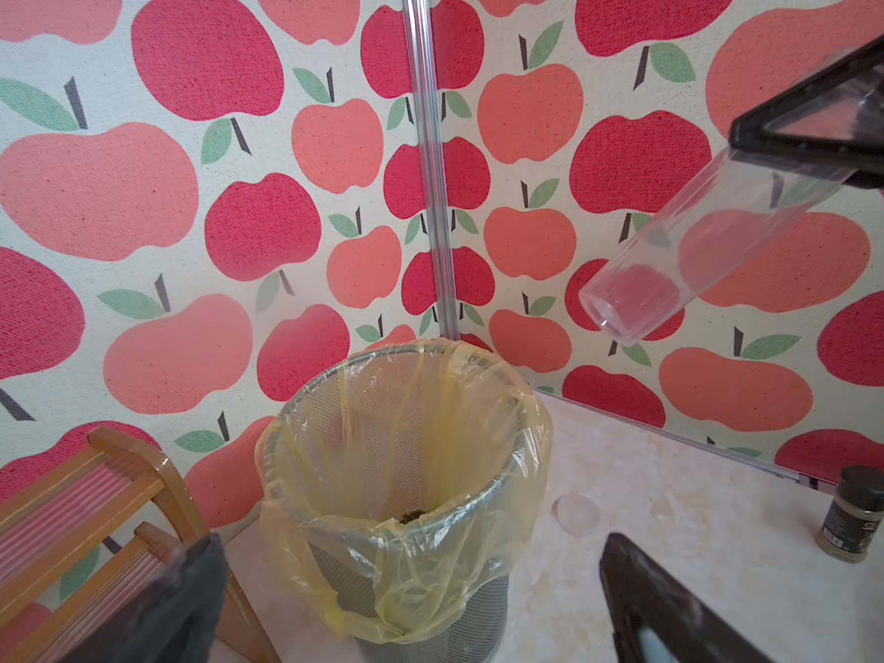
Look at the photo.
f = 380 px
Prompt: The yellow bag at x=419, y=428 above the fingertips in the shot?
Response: yes

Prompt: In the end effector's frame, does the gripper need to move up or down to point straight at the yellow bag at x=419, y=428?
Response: down

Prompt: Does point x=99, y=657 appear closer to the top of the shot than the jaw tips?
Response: no

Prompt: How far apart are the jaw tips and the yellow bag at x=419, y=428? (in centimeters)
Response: roughly 38.5 cm

